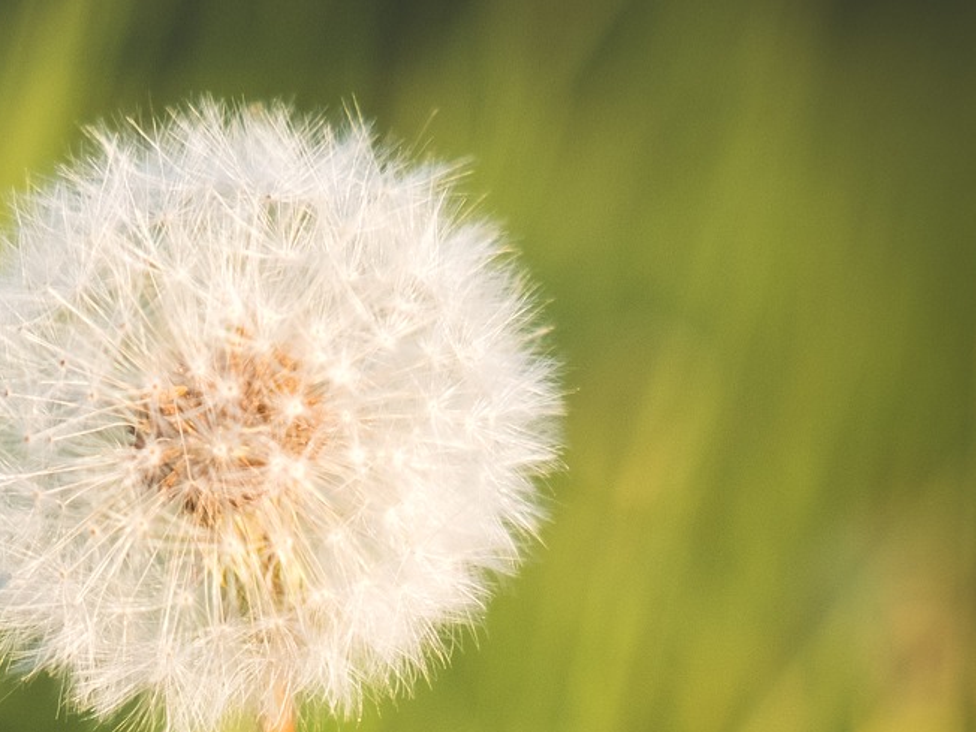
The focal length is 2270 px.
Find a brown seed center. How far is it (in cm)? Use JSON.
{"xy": [228, 431], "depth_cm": 15.6}
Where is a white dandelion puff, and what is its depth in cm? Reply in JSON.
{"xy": [235, 421], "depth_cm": 15.7}
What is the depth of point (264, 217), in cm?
16.0
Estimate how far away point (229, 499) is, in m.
0.154
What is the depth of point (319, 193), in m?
0.162
